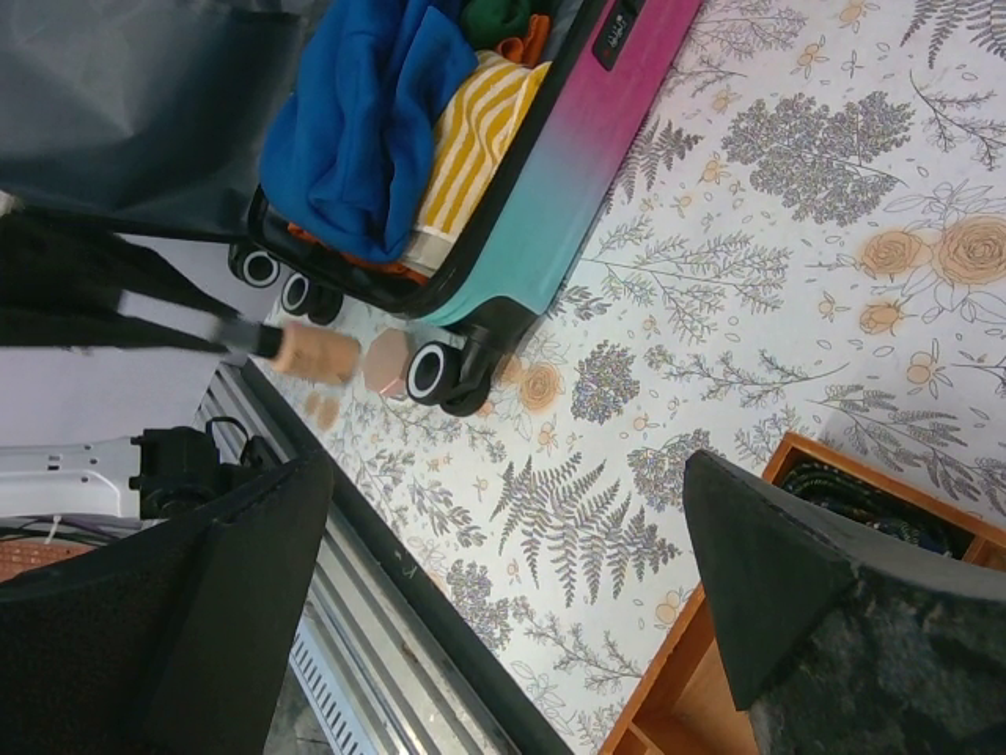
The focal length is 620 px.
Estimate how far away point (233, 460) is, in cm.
78.3
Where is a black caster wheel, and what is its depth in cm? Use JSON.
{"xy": [434, 368], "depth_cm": 50.8}
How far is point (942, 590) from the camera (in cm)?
6.3
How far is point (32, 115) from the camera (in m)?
0.598
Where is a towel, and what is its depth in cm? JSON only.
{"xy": [348, 156], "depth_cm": 46.3}
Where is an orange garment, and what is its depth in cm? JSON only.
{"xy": [519, 51], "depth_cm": 52.4}
